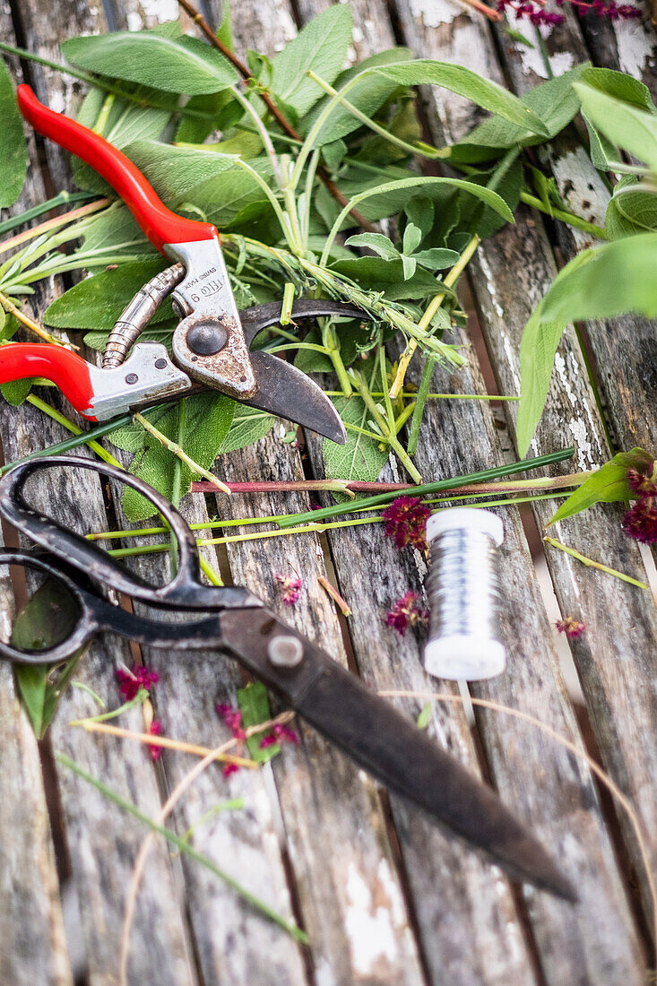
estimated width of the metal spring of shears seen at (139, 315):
1.0 centimeters
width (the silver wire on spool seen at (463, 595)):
2.6 centimeters
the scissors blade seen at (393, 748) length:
14.9 centimeters
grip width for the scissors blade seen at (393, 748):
2.1 centimeters
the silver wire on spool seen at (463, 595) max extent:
6.3 centimeters
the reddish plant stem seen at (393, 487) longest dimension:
15.4 centimeters
